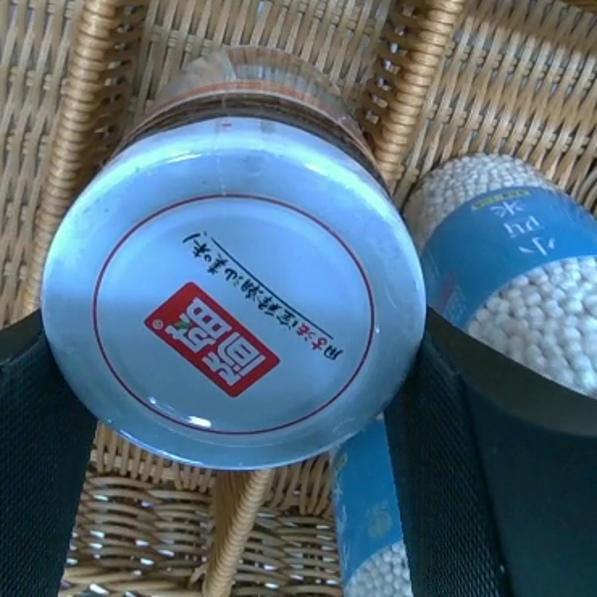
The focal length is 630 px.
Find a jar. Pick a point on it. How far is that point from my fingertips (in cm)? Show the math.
Where the fingertips would meet: pixel (244, 289), depth: about 14.9 cm
Jar: pixel (233, 291), depth: about 9.9 cm
Forward = object depth - fingertip depth = 9.9 - 14.9 = -5.0 cm
Right of the fingertips: about 0.0 cm
Down from the fingertips: about -0.5 cm
Distance = sqrt(forward^2 + right^2 + down^2) = sqrt((-5.0)^2 + 0.0^2 + (-0.5)^2) = 5.0 cm
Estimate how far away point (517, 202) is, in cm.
17.8
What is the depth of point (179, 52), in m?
0.212
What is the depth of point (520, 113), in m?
0.225
